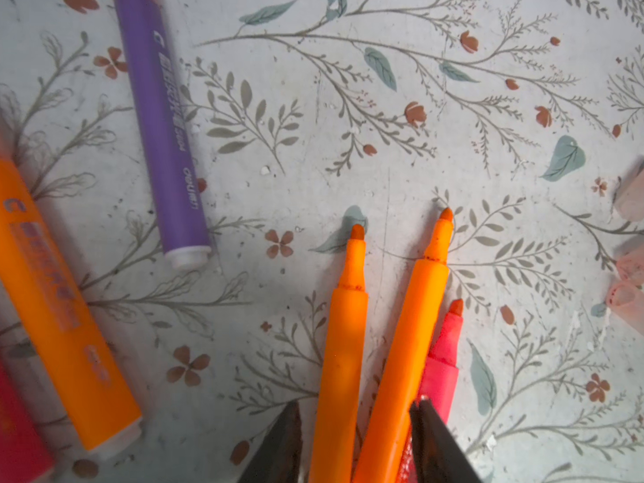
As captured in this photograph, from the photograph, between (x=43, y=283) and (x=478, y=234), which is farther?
(x=478, y=234)

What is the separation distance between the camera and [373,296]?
0.128 m

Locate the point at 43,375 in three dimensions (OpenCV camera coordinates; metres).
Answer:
(-0.095, 0.043, 0.114)

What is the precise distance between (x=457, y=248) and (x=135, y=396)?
5.57 inches

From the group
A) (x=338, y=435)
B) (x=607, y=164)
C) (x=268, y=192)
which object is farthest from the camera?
(x=607, y=164)

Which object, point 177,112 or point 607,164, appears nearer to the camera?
point 177,112

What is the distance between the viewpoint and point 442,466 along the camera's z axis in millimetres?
64

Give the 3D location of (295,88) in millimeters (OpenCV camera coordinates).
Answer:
(-11, -64, 136)

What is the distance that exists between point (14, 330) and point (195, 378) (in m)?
0.061

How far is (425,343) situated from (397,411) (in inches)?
1.04

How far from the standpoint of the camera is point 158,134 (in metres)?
0.114

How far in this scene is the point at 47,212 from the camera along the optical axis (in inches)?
4.70

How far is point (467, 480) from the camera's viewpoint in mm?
59

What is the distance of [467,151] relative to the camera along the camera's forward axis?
0.143 metres

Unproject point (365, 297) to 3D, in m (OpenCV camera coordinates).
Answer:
(0.018, 0.021, 0.115)

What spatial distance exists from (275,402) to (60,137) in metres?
0.123

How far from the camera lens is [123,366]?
115 millimetres

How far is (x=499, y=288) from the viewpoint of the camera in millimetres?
135

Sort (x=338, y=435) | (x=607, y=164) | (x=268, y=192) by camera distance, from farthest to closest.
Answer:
(x=607, y=164) > (x=268, y=192) > (x=338, y=435)

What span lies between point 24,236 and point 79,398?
0.052 metres

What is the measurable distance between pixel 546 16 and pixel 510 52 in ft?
0.122

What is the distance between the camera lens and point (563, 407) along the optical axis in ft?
0.430
